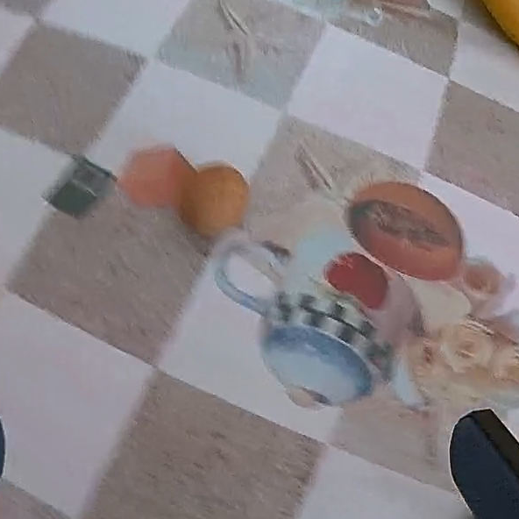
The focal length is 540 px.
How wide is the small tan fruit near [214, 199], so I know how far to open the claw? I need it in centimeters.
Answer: 2.4 cm
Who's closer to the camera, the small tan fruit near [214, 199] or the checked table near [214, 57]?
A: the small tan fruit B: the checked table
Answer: A: the small tan fruit
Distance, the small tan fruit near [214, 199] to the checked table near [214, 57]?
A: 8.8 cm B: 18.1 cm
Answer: A: 8.8 cm
